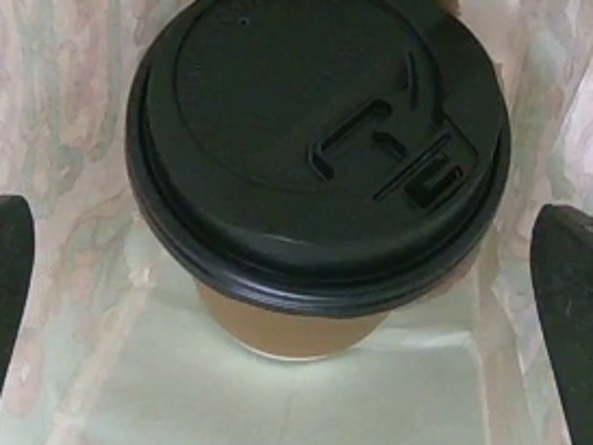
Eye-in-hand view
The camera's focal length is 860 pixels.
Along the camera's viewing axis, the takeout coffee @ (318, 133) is 0.177 metres out.
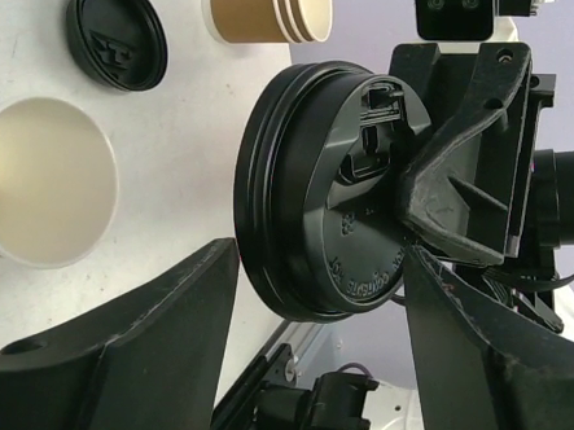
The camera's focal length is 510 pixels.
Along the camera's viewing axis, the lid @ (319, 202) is 0.139 metres out.
